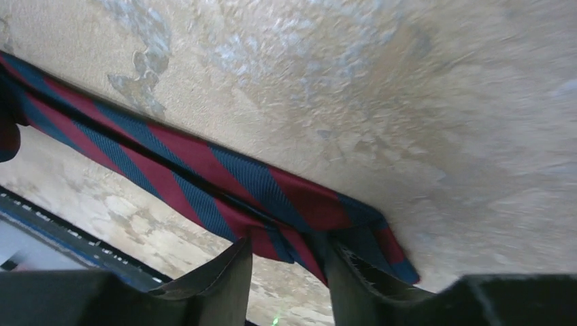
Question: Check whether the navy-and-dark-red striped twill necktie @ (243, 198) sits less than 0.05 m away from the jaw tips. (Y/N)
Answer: Y

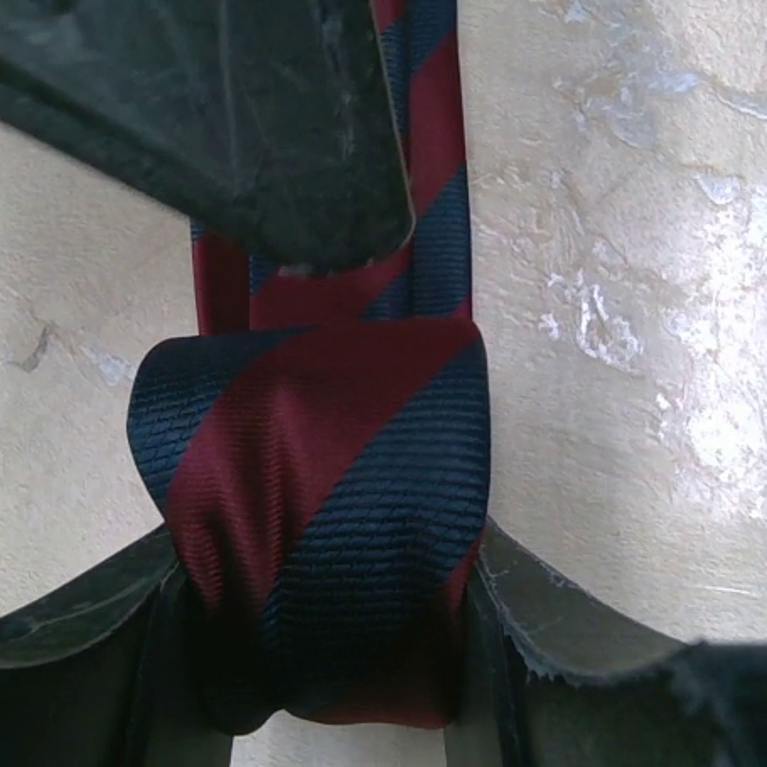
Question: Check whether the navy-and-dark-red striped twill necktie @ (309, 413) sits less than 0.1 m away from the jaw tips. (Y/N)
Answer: Y

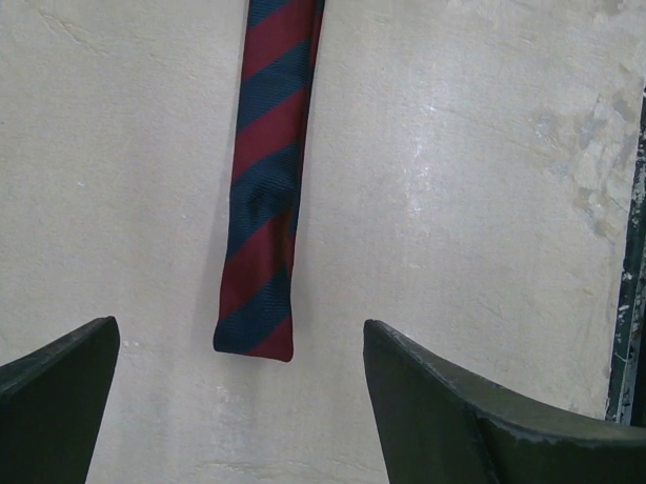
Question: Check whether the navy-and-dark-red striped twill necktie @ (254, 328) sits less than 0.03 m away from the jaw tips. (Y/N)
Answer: N

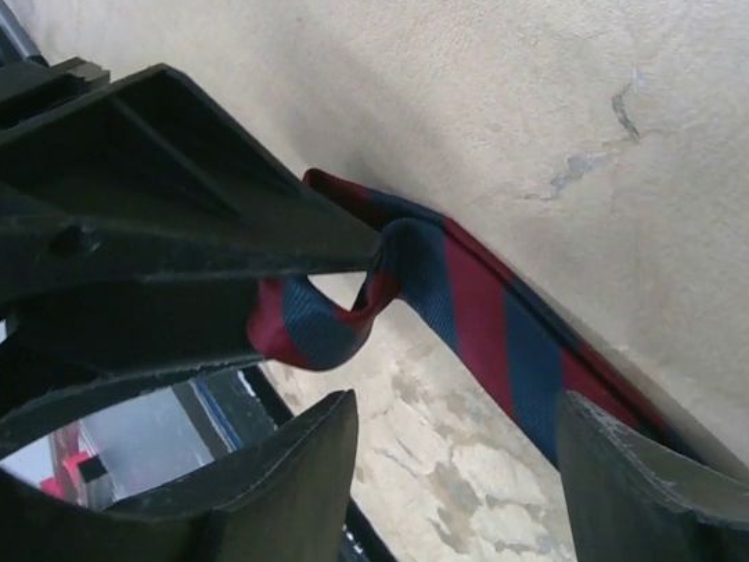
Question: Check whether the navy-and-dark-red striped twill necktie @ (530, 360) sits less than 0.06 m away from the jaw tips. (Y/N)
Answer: Y

